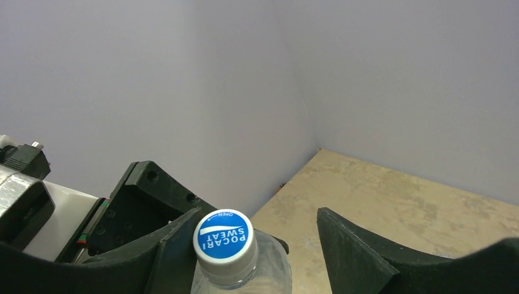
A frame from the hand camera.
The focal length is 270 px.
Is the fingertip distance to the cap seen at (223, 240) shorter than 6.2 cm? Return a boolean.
True
